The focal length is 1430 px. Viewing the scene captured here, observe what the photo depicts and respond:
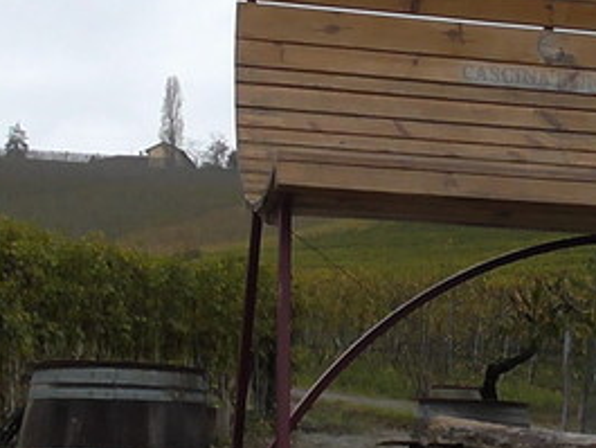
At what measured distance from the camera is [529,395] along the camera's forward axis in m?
24.8

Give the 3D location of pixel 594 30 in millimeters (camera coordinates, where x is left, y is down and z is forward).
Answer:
(-1378, -900, 6560)

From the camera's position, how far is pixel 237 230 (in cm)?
5054

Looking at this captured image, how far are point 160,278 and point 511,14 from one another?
40.2 feet

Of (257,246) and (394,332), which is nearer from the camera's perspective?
(257,246)

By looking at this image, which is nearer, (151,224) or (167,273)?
(167,273)

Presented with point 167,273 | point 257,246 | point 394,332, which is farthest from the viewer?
point 394,332

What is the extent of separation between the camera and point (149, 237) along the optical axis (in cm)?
4964

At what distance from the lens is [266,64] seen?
6172 mm

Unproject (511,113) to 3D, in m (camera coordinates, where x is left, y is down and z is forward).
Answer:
(-0.94, -0.49, 6.24)

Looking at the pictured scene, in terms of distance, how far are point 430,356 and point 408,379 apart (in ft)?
3.18

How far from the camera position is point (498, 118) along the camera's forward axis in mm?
6179

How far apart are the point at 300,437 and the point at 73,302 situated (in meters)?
5.03

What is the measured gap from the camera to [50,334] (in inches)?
607

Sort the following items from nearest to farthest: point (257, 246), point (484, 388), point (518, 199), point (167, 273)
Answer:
point (518, 199)
point (257, 246)
point (484, 388)
point (167, 273)

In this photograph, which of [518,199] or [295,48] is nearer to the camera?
[518,199]

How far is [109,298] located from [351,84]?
11.0 meters

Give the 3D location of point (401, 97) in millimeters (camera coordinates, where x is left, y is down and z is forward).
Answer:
(-451, -549, 6210)

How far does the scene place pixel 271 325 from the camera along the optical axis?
74.3 feet

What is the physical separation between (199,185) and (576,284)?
39.8m

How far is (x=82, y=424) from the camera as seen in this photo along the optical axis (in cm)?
516

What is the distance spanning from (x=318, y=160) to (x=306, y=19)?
1.63m

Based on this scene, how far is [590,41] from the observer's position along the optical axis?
21.5ft
